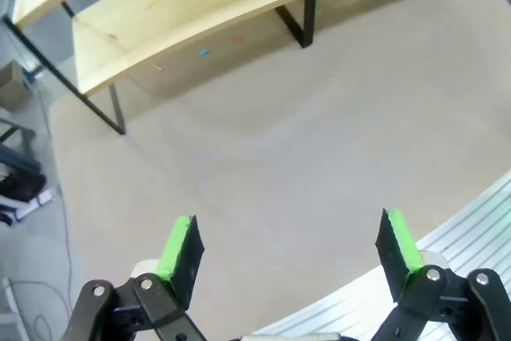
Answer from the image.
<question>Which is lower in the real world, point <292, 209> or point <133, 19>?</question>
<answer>It's point <292, 209>.</answer>
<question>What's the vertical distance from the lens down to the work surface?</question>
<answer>The camera is at 53.8 cm.</answer>
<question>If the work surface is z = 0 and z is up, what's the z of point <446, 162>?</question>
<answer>It's 0.0 cm up.</answer>
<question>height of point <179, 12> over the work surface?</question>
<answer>Its height is 16.1 cm.</answer>
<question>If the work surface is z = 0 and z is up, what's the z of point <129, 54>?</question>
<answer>It's 16.2 cm up.</answer>
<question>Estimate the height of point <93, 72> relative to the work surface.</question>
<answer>Its height is 16.3 cm.</answer>
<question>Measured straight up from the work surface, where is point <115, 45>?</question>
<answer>It's 16.2 cm up.</answer>
